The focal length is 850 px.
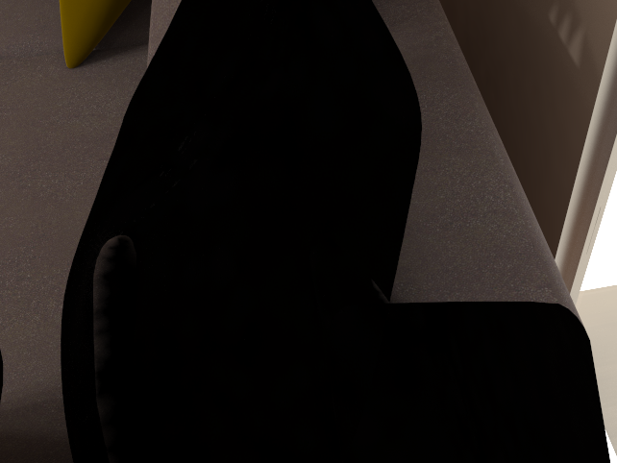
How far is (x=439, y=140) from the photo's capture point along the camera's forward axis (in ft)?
3.32

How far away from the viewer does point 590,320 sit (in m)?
1.50

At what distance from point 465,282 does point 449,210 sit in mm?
99

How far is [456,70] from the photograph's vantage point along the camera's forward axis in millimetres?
1096

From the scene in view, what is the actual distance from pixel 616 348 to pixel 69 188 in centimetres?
91

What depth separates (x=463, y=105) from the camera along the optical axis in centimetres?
105

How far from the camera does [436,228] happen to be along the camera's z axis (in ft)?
3.04

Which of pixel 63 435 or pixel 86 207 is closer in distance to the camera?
pixel 63 435

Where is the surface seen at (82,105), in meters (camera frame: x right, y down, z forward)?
(-0.36, -0.20, 1.39)

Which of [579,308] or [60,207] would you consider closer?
[60,207]

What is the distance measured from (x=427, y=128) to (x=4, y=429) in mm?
608

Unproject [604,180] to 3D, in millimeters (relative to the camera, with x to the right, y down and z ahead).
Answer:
(465, -80, 1314)

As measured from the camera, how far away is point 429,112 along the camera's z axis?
1044 millimetres

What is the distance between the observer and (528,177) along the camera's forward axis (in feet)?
5.20

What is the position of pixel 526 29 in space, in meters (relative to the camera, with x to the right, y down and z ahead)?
(0.38, -0.35, 1.46)

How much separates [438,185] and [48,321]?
1.73ft

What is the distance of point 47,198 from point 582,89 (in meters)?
0.81

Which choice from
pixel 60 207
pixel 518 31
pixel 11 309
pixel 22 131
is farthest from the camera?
pixel 518 31

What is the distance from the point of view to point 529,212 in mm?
946

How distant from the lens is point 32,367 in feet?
3.53

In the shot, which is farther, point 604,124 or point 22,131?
point 22,131

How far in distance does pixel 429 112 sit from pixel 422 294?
10.8 inches

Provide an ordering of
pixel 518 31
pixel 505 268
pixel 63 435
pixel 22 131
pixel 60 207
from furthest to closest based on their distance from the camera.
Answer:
pixel 518 31, pixel 22 131, pixel 60 207, pixel 63 435, pixel 505 268
